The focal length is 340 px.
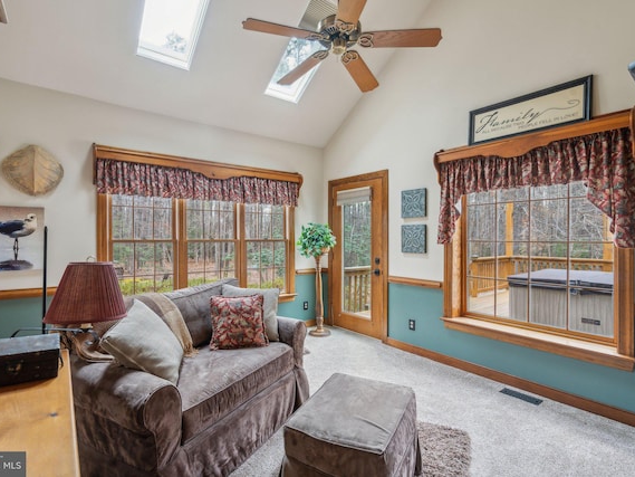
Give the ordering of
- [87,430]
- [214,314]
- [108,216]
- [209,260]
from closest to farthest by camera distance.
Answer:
[87,430]
[214,314]
[108,216]
[209,260]

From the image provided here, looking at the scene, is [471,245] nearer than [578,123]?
No

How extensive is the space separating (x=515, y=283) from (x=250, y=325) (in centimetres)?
258

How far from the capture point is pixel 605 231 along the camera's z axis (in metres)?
2.91

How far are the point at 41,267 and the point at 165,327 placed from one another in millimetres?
1754

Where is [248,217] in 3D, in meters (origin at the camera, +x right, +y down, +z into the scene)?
(-0.95, -0.29, 4.65)

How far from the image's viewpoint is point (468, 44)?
356 centimetres

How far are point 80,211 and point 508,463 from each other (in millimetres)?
4060

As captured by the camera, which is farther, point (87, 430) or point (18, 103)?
point (18, 103)

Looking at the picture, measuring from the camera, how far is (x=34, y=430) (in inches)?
36.6

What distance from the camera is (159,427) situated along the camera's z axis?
1.61 meters

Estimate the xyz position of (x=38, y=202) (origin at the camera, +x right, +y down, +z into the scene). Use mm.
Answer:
(-2597, -332, 3107)

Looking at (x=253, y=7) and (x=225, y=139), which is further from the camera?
(x=225, y=139)

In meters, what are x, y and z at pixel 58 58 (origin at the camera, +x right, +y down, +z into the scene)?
(-2.32, -1.61, 2.99)

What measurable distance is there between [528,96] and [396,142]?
1455 millimetres

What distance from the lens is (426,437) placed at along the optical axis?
2.39 metres

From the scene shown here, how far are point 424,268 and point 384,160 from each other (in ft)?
4.79

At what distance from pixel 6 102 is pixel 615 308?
534 centimetres

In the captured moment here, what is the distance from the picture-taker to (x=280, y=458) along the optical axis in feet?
7.07

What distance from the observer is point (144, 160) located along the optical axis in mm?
3655

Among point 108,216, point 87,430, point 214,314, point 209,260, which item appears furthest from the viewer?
point 209,260

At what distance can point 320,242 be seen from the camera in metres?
4.63

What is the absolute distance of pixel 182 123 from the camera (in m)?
4.00
